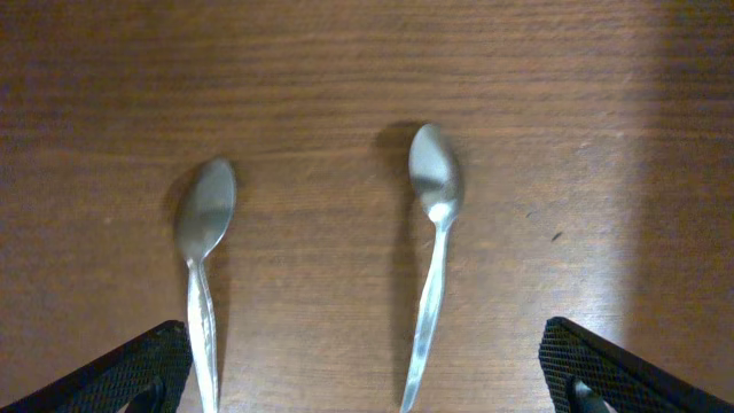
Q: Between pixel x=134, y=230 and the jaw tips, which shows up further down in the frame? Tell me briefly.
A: In the frame, the jaw tips appear further down.
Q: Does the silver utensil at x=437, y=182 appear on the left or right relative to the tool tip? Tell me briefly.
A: Right, as far as I can tell.
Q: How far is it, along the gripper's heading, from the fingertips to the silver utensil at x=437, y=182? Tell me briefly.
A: Close to 8.3 centimeters.
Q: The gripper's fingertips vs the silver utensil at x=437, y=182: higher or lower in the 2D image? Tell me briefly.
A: The gripper's fingertips are lower in the 2D image.
